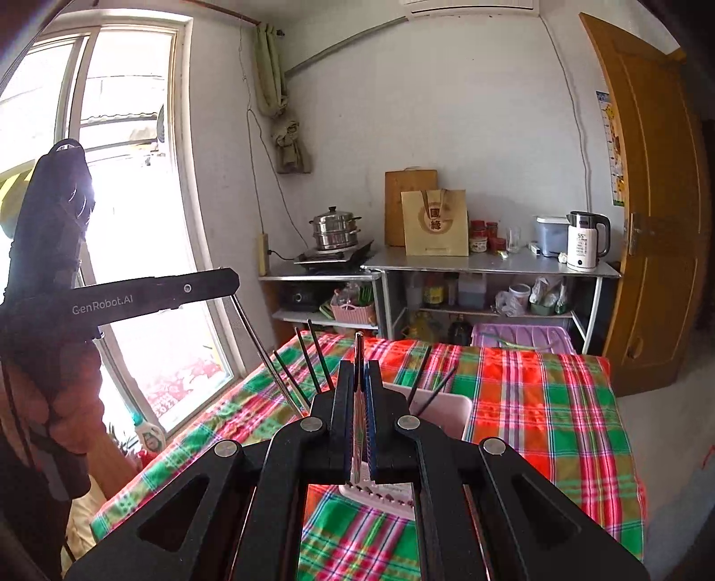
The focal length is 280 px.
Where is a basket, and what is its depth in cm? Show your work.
Pixel: (346, 313)
Endpoints: (332, 313), (375, 314)
Span in pixels = sqrt((375 - 332)^2 + (314 - 313)^2) = 43 px
Physical span: about 22.5 cm
Distance = focal length * physical span / span in pixels = 280 * 22.5 / 43 = 146.5 cm
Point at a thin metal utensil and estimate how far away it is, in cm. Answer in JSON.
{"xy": [452, 370], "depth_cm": 50.4}
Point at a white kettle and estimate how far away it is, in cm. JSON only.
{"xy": [584, 234], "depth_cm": 78.3}
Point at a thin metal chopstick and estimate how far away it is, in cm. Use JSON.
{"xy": [428, 351], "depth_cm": 54.6}
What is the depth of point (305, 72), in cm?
136.0
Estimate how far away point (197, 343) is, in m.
2.18
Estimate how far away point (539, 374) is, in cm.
44.0
